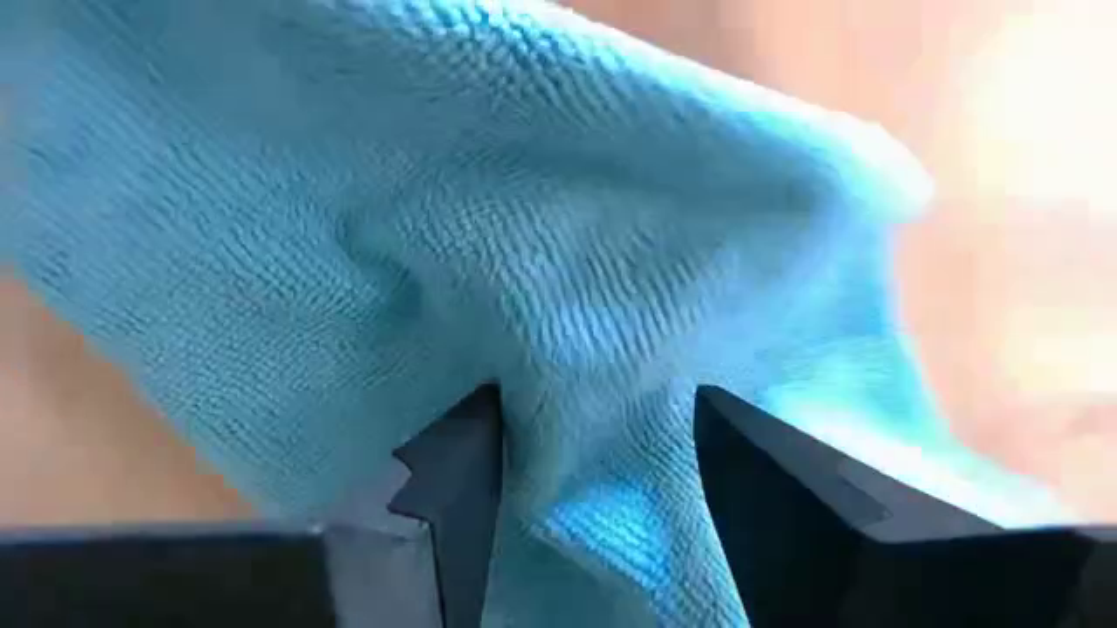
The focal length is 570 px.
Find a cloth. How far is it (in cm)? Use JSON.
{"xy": [367, 206], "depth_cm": 10.6}
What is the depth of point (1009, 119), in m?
0.138
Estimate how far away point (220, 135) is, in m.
0.104
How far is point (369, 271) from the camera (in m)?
0.111
